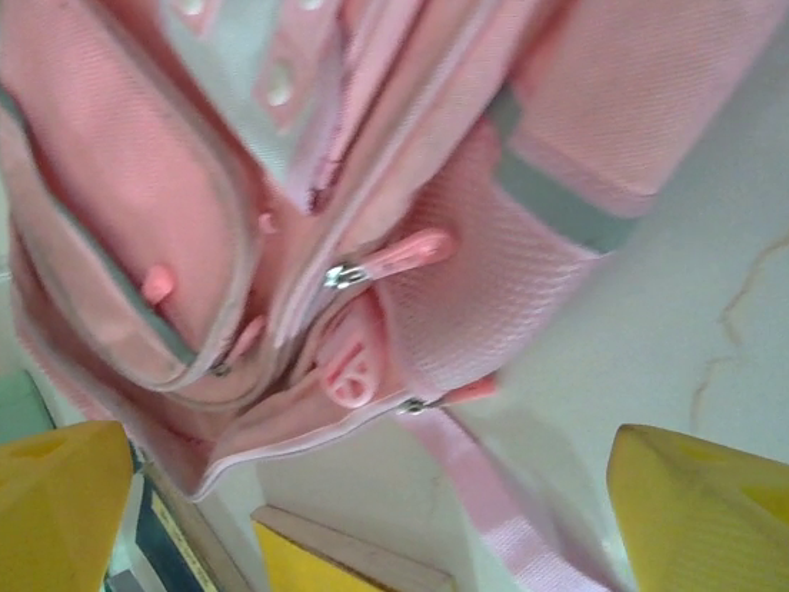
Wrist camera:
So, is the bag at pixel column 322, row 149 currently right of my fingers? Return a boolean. false
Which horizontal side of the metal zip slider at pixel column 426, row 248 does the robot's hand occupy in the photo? left
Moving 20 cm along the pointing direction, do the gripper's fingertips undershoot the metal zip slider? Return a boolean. false
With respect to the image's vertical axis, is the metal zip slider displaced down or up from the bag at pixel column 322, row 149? down
